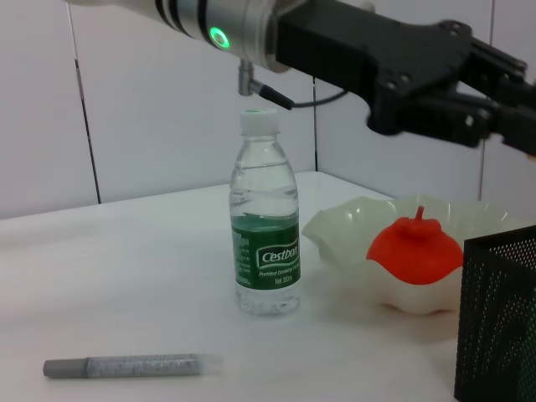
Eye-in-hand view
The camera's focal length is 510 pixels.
- what length is the grey stick
Give it in inches. Tell me briefly.
- About 5.0 inches.
- Could you tell me how long the bottle is in the real world? Give it in inches. Tell me briefly.
- Probably 6.9 inches.
- how wide the bottle is? Give it in inches. Tell me briefly.
- Approximately 2.3 inches.
- Estimate how far from the lens the fruit plate is. Give it in inches. Tell me briefly.
- Close to 21.6 inches.
- Is it the bottle or the pen holder that's closer to the camera? Tell me briefly.
- It looks like the pen holder is nearer.
